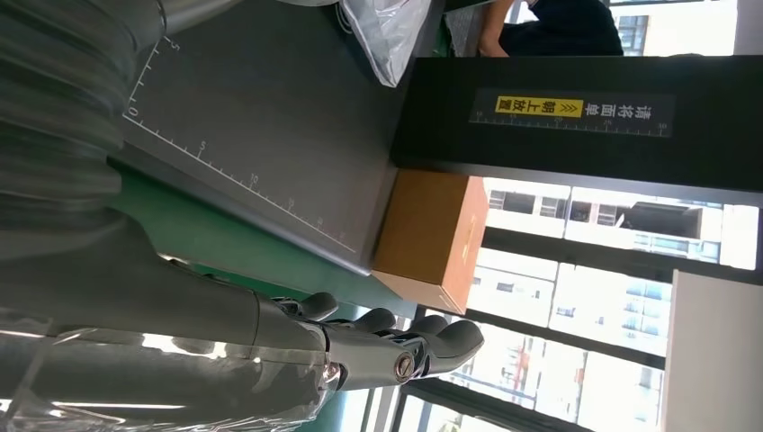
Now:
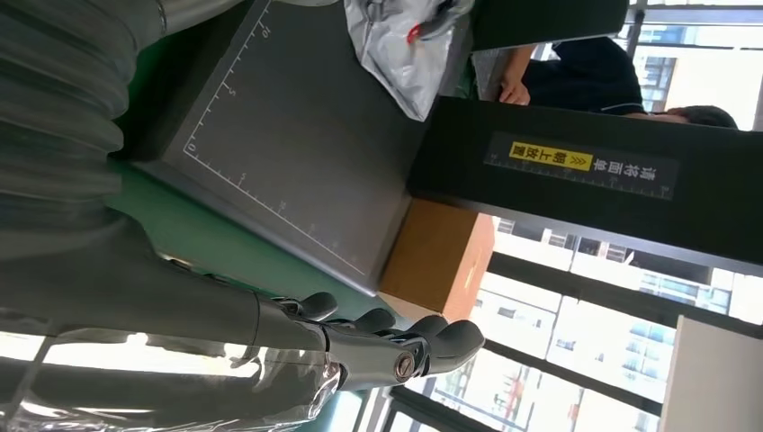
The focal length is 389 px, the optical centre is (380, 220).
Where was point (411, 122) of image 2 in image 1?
[385, 89]
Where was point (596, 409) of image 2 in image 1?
[601, 371]
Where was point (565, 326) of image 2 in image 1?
[564, 294]
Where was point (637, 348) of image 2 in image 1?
[635, 308]
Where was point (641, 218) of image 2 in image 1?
[640, 160]
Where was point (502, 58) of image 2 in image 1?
[477, 20]
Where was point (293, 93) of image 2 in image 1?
[251, 49]
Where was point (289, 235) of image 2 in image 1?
[266, 212]
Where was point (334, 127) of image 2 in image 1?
[303, 90]
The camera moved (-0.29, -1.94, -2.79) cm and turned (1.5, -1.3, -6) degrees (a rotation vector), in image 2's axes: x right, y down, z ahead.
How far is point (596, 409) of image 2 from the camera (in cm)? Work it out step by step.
Same point in image 1: (601, 371)
Lens distortion: small
With the camera's turn undone = (601, 371) rotated by (-1.5, 1.3, 6) degrees = (597, 408)
Shift in x = 597 - 596 = 1 px, too small to triangulate
Depth by eye ~ 254.3 cm
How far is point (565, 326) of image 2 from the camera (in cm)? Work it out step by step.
Same point in image 1: (564, 294)
Lens distortion: small
With the camera's turn undone = (564, 294) rotated by (-1.5, 1.3, 6) degrees = (567, 325)
Shift in x = 567 - 565 = 2 px, too small to triangulate
Depth by eye ~ 282.1 cm
